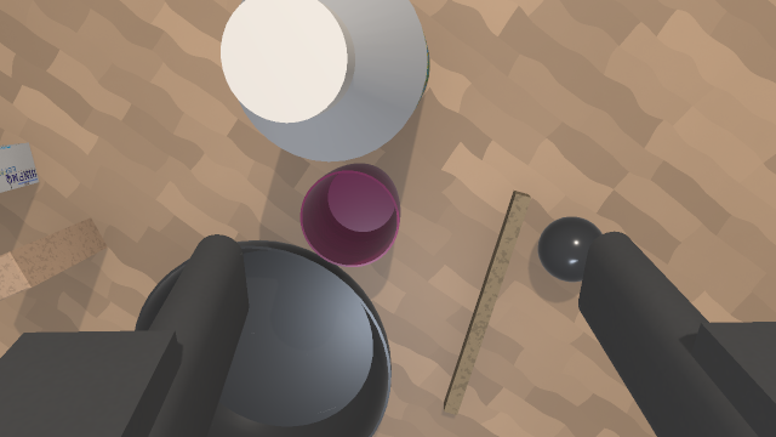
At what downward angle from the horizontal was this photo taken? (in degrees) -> 74
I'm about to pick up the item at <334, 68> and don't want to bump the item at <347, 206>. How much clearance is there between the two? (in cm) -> 1.5
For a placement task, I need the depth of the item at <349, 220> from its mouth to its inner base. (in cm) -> 4.5
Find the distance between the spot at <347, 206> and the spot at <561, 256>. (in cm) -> 11.8
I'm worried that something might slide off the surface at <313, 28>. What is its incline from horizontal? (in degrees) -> 0
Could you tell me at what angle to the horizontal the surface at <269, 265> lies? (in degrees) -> 0
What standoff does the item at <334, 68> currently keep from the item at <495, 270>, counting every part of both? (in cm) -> 7.0
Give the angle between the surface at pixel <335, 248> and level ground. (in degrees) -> 87
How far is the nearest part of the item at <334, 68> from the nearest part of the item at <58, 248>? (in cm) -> 15.5
